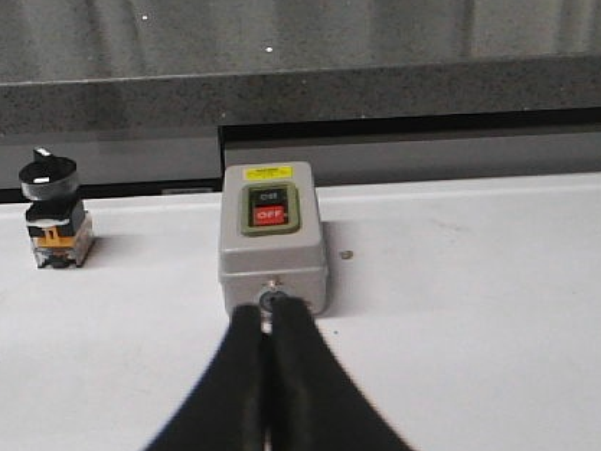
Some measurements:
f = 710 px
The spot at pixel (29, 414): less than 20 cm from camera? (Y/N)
N

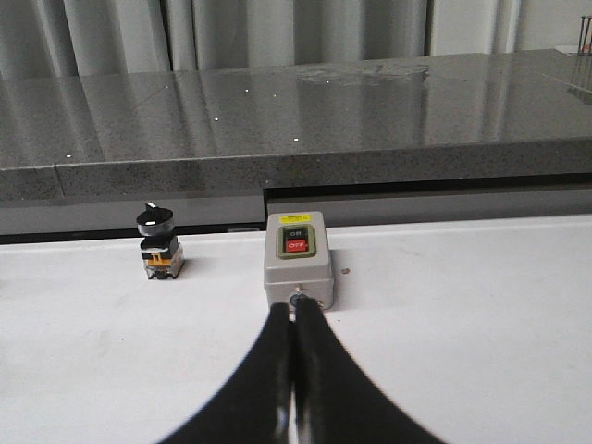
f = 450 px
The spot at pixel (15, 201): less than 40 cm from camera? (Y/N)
N

